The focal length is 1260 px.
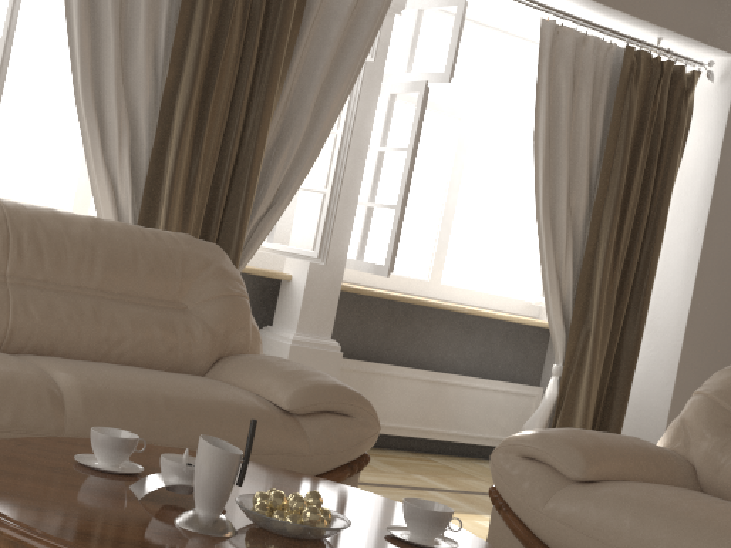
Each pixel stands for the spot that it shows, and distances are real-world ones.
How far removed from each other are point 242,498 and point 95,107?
262 centimetres

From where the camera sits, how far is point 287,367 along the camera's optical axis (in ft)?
12.9

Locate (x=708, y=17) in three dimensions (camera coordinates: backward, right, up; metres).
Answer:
(-6.32, 1.67, 1.26)

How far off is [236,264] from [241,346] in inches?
32.6

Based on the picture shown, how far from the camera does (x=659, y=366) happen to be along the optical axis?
6592 mm

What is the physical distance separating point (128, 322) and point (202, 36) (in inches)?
53.6

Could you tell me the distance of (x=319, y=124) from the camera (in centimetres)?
527

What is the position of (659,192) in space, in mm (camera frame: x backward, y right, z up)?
(-6423, 1452, 406)

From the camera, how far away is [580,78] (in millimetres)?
6138

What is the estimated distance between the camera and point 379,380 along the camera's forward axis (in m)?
6.40

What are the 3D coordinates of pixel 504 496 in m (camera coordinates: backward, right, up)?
(-3.72, 0.40, -0.64)

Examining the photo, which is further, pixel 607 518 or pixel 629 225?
pixel 629 225

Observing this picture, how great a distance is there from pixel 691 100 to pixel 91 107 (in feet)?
10.6

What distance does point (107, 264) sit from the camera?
13.0 ft

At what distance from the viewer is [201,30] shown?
475 cm

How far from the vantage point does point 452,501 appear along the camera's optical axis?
215 inches

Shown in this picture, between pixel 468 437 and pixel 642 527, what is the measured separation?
3.48m

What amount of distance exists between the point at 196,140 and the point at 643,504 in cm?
228

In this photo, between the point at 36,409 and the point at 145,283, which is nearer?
the point at 36,409

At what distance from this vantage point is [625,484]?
3544mm

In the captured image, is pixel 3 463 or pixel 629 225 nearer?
pixel 3 463

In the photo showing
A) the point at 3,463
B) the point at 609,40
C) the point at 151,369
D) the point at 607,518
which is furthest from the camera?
the point at 609,40

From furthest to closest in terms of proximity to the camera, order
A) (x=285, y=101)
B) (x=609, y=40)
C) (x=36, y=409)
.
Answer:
(x=609, y=40)
(x=285, y=101)
(x=36, y=409)
